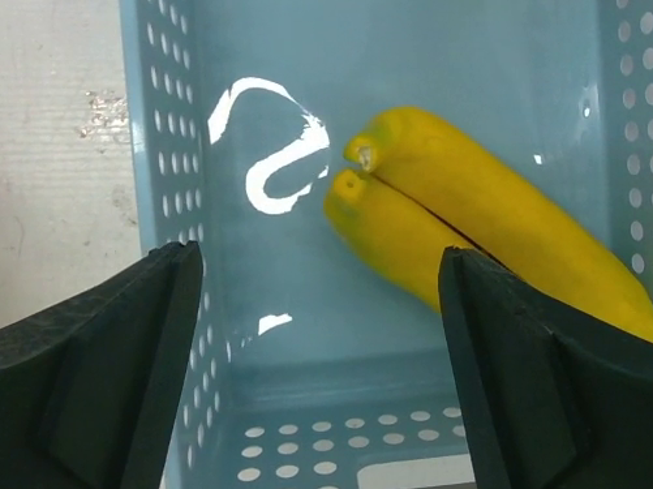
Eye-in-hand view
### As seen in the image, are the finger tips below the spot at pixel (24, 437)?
no

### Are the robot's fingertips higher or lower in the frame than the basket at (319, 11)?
lower

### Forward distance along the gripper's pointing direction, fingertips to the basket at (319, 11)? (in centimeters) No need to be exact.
15

